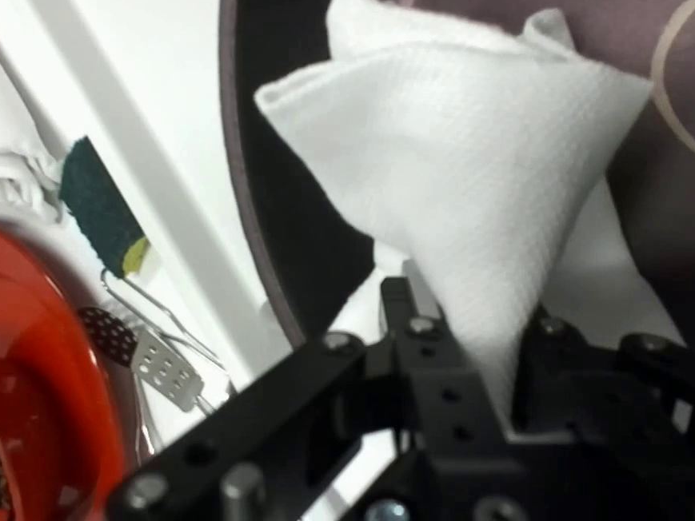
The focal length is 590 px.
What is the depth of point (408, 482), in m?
0.089
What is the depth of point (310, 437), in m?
0.114
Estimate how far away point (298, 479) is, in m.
0.107
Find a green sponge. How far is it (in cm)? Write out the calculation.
Position in the image: (110, 228)
Edges: (66, 155), (135, 271)
Size in pixels = sqrt((135 - 66)^2 + (271 - 155)^2) = 135 px
Real size ≈ 7.2 cm
Distance from the camera = focal length * real size / size in pixels = 590 * 7.2 / 135 = 31.5 cm
